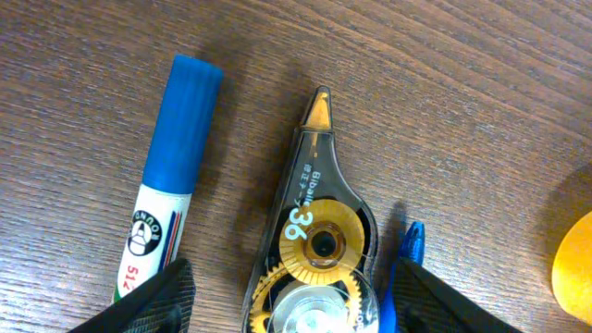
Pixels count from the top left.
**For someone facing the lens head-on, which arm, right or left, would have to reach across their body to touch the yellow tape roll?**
right

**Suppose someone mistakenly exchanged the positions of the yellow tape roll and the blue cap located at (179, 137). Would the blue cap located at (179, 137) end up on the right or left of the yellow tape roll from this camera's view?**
right

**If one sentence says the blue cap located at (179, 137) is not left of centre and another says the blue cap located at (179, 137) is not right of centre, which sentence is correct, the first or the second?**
the second

